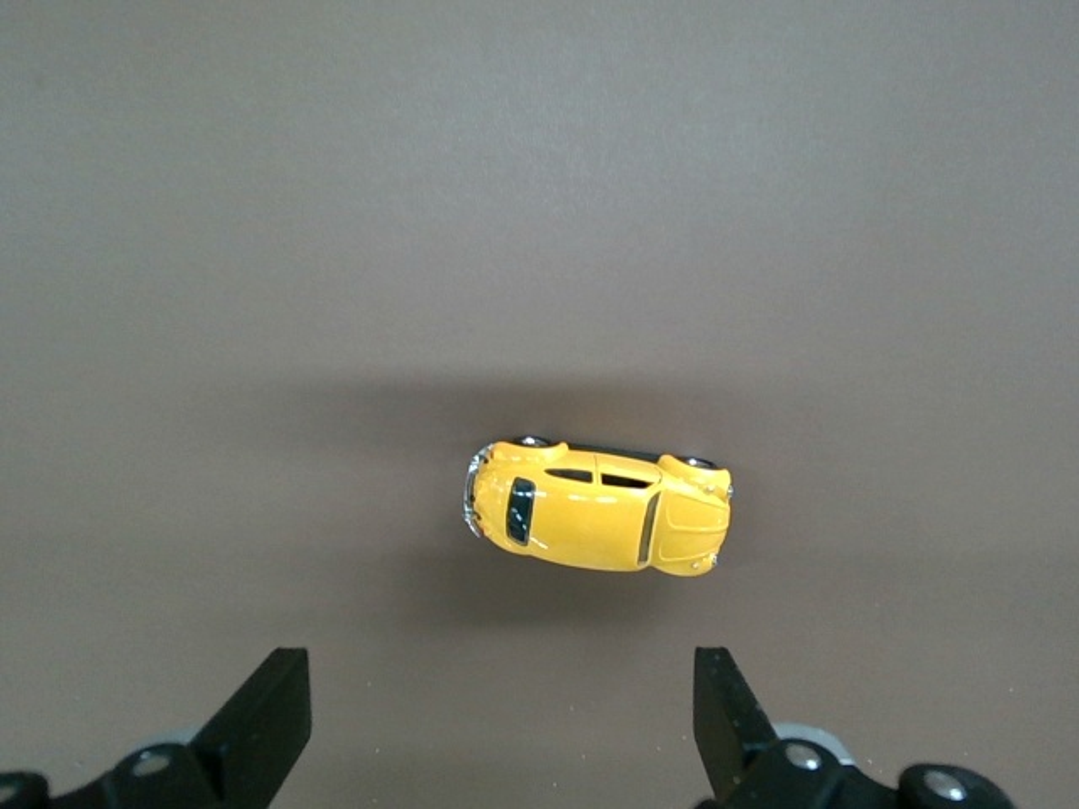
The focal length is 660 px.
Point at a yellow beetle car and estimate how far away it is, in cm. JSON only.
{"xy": [567, 504], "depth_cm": 24.7}
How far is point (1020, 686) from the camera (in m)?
0.302
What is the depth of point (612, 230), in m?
0.258
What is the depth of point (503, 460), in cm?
26.2
